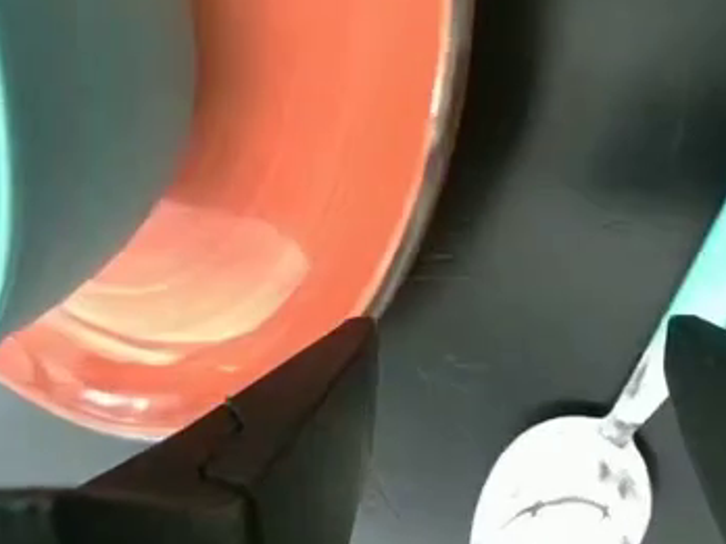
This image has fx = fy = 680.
How far forward of the tool tip is the spoon, along the tool axis? A rough figure will do.
45 millimeters
In the picture from the camera on the wrist, what's the up/down difference between the spoon and the gripper's direction line? A rough figure will do.
69 millimeters down
You're trying to reach the spoon. Move left or right?
right
